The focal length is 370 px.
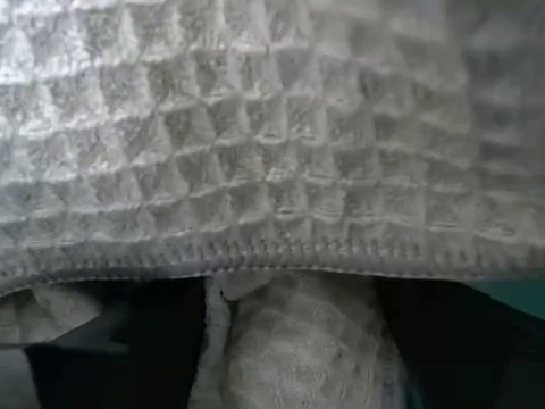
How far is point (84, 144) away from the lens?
6.2 centimetres

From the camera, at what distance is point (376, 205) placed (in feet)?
0.238

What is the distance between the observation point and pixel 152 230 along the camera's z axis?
0.227 ft

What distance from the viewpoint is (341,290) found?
0.313 ft

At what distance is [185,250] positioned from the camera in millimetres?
71

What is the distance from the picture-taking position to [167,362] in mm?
70

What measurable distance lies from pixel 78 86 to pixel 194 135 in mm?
20

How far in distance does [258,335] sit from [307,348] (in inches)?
0.48

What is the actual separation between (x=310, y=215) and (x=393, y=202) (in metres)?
0.017

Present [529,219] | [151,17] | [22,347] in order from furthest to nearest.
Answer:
[529,219]
[151,17]
[22,347]

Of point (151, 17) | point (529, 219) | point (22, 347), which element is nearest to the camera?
point (22, 347)

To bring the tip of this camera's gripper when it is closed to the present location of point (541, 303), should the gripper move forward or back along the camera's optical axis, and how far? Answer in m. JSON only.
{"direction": "forward", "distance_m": 0.050}

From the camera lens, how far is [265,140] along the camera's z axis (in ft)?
0.214

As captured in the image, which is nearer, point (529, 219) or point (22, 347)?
point (22, 347)

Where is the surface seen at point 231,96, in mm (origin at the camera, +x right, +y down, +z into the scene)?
(-7, -18, 62)

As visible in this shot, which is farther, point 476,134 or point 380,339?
point 380,339

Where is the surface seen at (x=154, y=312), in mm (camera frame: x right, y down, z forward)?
(-22, 20, 68)

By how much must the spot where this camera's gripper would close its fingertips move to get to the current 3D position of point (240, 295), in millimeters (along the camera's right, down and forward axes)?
(-14, 3, -17)

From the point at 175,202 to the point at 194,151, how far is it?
10 mm

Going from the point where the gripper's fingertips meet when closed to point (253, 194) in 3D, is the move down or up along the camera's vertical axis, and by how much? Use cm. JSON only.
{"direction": "up", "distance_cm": 2.2}

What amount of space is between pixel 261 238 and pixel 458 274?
42 millimetres

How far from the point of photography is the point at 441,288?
80 mm

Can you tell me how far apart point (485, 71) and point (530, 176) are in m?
0.024

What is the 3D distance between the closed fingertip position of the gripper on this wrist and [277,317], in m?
0.021

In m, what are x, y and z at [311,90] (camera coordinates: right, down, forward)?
(0.007, -0.019, 0.063)

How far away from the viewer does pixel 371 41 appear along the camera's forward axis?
0.203 feet

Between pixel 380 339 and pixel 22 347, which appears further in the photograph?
pixel 380 339
